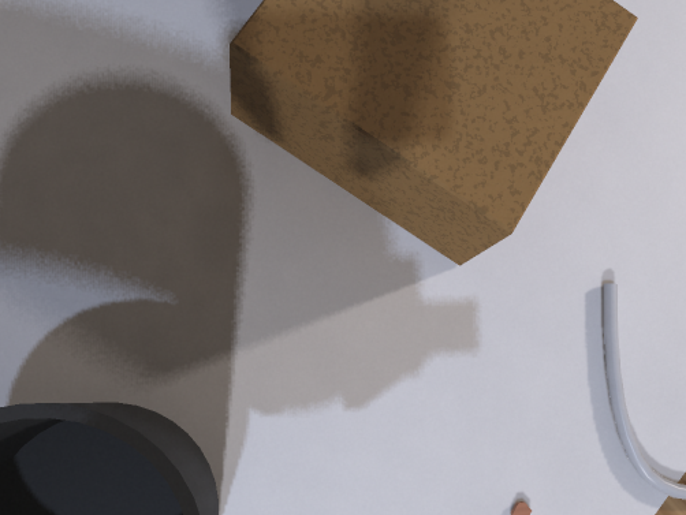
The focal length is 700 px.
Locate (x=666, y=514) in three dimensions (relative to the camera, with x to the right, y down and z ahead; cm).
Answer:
(11.1, 8.8, 23.4)

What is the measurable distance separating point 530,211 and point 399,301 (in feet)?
0.193

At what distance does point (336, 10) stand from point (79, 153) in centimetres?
9.5

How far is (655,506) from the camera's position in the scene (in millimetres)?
234

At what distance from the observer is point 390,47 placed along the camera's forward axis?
199mm

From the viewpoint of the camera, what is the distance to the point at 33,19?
0.237m

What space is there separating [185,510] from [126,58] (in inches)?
6.16

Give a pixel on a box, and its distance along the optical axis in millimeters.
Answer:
[428, 81], 198 millimeters

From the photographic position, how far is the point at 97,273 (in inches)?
8.79

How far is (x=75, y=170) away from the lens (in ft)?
0.751

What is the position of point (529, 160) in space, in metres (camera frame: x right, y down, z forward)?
(0.053, -0.027, 0.198)

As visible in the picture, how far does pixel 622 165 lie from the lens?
25.8 centimetres

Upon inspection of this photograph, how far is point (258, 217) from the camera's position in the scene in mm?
234

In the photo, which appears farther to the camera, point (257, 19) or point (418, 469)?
point (418, 469)

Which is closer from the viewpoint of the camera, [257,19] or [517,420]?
[257,19]

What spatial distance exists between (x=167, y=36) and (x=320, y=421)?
13.8 cm

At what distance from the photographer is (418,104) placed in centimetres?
19.6
